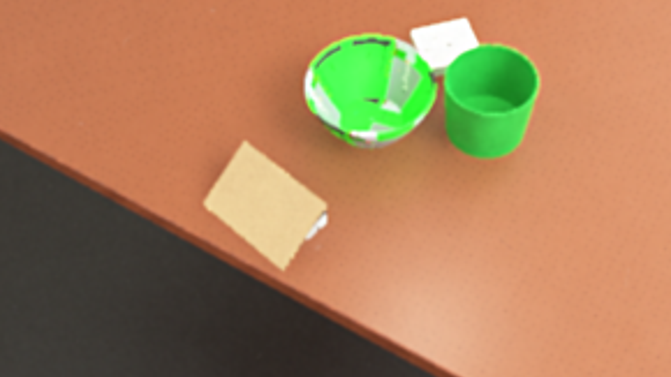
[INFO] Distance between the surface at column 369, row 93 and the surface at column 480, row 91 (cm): 13.9
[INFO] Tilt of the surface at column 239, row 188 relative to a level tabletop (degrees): 33
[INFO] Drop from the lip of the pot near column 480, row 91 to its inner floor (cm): 8.4
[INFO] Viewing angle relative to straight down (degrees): 35
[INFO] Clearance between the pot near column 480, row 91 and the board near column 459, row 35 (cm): 4.7
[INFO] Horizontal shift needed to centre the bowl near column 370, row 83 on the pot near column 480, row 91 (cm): 14.0
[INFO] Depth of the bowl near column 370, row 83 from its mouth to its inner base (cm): 7.0
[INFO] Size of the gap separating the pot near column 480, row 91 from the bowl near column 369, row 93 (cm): 1.0
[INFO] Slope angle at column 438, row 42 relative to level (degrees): 0
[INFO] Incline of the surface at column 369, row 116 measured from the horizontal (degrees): 0
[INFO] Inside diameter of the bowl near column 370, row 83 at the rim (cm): 14.8
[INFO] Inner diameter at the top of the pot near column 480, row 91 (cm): 10.4
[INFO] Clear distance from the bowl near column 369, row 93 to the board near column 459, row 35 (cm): 4.4
